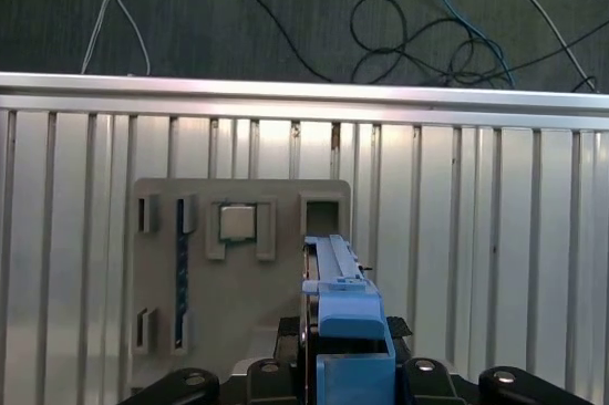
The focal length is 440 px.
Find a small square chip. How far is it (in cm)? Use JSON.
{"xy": [237, 221], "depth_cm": 41.2}
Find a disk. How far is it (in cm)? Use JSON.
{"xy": [338, 280], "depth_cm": 15.1}
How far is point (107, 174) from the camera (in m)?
0.429
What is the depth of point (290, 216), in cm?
42.0
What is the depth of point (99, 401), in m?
0.425
